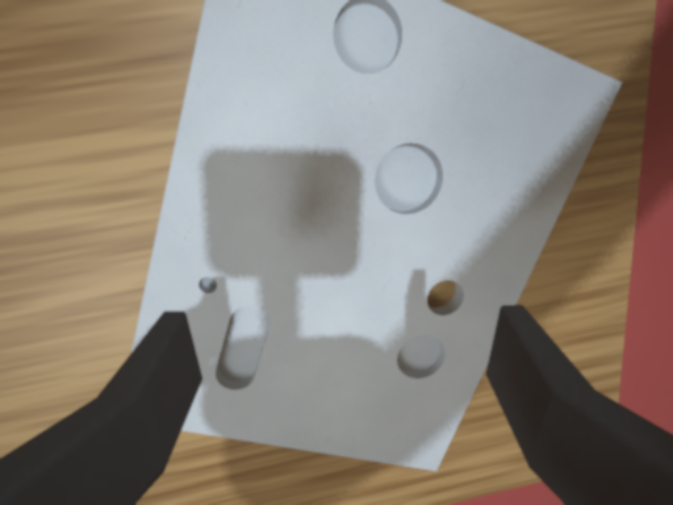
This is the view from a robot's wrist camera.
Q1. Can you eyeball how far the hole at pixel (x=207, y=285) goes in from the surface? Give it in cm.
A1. 0.5 cm

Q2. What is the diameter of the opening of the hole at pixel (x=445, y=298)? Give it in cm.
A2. 1.6 cm

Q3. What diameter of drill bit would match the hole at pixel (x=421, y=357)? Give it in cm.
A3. 2.2 cm

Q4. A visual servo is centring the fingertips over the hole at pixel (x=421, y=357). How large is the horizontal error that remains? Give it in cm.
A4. 6.3 cm

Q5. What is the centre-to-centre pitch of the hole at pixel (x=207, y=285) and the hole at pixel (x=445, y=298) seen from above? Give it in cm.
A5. 9.7 cm

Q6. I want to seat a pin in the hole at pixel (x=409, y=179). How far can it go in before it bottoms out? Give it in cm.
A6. 0.7 cm

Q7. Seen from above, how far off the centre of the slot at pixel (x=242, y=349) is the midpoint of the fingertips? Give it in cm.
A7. 4.8 cm

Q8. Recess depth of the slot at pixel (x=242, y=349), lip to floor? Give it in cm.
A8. 0.6 cm

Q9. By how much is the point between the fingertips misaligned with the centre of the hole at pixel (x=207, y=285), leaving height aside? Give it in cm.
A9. 4.4 cm

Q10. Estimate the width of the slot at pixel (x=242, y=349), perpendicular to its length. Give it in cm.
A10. 1.6 cm

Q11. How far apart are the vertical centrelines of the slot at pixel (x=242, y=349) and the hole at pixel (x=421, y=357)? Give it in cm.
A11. 7.7 cm

